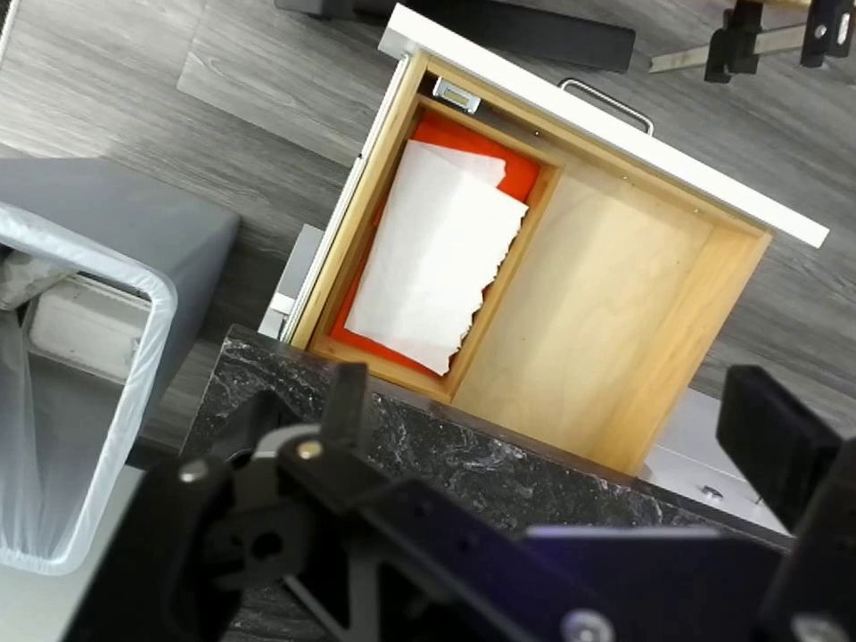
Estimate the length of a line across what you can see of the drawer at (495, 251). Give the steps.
True span ~ 39.1 cm
Edges: (349, 176), (703, 358)
Apparent span = sqrt((703 - 349)**2 + (358 - 176)**2) = 398 px
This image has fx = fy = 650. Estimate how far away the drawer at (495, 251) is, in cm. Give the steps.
Distance from the camera = focal length * true span / apparent span = 650 * 39.1 / 398 = 63.9 cm
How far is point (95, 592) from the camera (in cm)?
8.2
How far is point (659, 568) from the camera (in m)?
0.090
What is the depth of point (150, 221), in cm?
91.3
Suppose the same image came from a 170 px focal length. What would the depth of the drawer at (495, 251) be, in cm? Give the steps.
Distance from the camera = focal length * true span / apparent span = 170 * 39.1 / 398 = 16.7 cm
